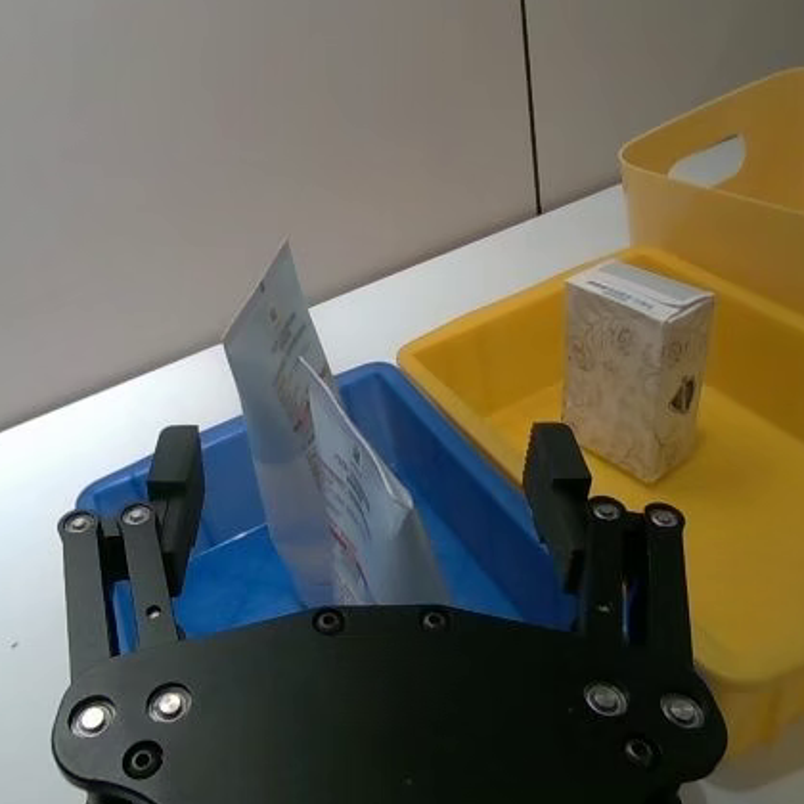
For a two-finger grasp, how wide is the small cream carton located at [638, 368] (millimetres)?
68 mm

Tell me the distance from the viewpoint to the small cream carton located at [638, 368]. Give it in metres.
0.355 m

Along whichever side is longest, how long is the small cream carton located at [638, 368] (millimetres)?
103 mm

